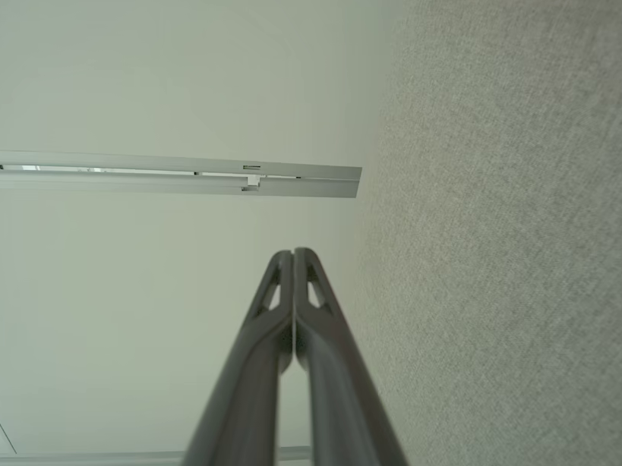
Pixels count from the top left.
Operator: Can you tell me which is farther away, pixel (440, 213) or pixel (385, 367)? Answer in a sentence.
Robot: Ranking pixel (440, 213) and pixel (385, 367) by depth, the farther comes out as pixel (385, 367).
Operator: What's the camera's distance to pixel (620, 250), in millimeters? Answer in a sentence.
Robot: Pixel (620, 250) has a depth from the camera of 139 mm.
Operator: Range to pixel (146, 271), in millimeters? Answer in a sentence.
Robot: The z-distance from the camera to pixel (146, 271) is 882 mm.
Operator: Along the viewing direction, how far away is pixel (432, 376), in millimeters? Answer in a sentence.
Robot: Pixel (432, 376) is at a depth of 255 mm.
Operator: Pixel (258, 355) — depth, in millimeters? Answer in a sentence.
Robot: Pixel (258, 355) is at a depth of 71 mm.
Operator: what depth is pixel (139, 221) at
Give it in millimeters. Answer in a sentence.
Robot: Pixel (139, 221) sits 813 mm from the camera.
